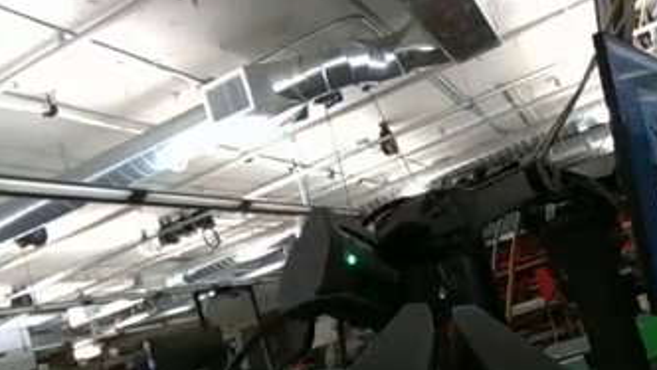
Q1. How much distance separates the camera from the spot at [652, 167], in cm? Tell me briefly.
A1. Maybe 93 cm.

Q2. How far does the spot at [390, 30] lie from the point of view of this shot, in cm? Answer in a sentence.
A2. It's about 377 cm away.

Q3. I need to know which is nearer the camera, the spot at [133, 185] or the spot at [157, 240]. Answer in a sentence.
A3. The spot at [133, 185] is closest.

Q4. Measured from the camera, is the spot at [406, 135] farther than the spot at [448, 38]? (yes/no)
A4. Yes.

Q5. Please report the distance between the lens and the spot at [177, 88]. I need it in cm. Answer in a sentence.
A5. Its depth is about 380 cm.

Q6. Estimate the distance that separates the spot at [406, 135] and the spot at [390, 30]. I need it in cm. Answer in a sentence.
A6. They're about 147 cm apart.

